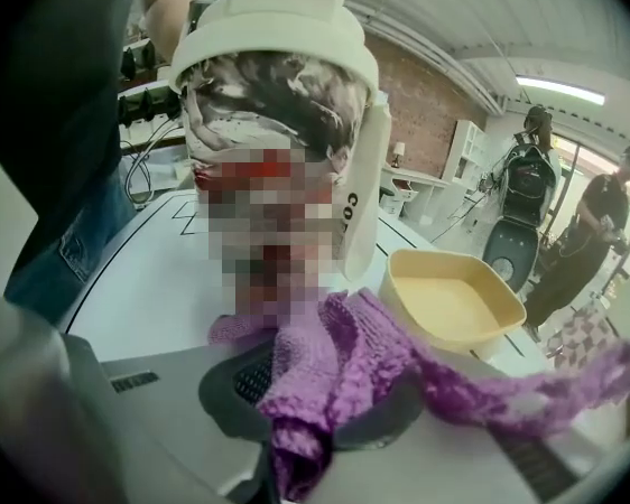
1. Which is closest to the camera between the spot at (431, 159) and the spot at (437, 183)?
spot at (437, 183)
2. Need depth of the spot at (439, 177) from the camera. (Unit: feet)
10.0
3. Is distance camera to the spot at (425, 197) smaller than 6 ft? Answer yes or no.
no
